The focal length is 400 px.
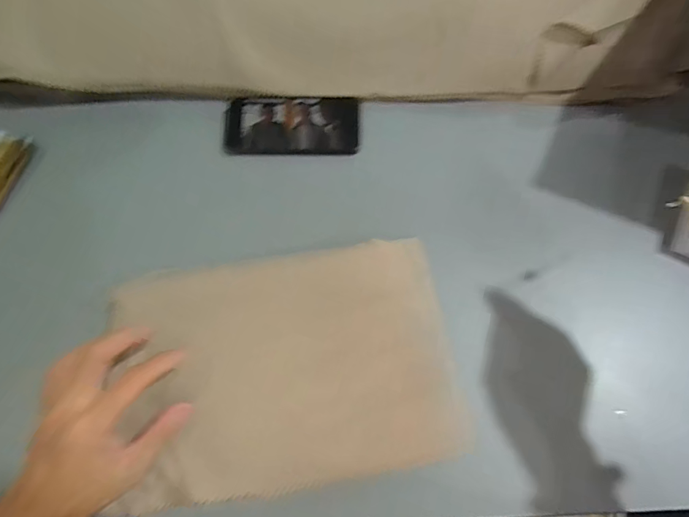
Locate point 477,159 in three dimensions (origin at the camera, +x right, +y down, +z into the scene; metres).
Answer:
(0.156, -0.116, 0.466)

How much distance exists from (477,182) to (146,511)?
1.491 ft

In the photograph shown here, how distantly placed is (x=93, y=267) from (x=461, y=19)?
0.653 metres

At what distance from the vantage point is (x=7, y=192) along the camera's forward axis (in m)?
0.478

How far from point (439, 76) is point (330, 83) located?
5.52 inches

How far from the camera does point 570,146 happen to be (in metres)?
0.477

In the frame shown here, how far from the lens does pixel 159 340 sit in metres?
0.381

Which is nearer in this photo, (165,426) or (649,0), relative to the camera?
(165,426)

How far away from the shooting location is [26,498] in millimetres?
283

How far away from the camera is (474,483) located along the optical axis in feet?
1.152

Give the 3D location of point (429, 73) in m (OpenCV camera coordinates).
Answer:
(0.107, -0.234, 0.502)

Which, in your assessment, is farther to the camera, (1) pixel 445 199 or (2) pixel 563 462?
(1) pixel 445 199

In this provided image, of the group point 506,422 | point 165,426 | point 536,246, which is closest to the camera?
point 165,426

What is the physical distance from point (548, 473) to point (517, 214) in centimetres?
25.7

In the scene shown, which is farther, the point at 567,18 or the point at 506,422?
the point at 567,18

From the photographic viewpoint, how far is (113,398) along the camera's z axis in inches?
11.87

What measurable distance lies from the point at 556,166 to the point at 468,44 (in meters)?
0.183

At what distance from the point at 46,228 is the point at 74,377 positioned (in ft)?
1.077

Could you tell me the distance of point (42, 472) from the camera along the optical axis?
285 mm

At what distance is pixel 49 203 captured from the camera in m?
0.515

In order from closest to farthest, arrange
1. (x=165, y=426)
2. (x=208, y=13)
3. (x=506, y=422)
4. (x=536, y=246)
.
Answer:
(x=165, y=426), (x=506, y=422), (x=536, y=246), (x=208, y=13)

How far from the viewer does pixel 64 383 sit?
0.303 meters

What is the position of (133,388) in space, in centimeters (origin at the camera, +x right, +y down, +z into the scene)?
(-16.5, 10.1, 31.2)
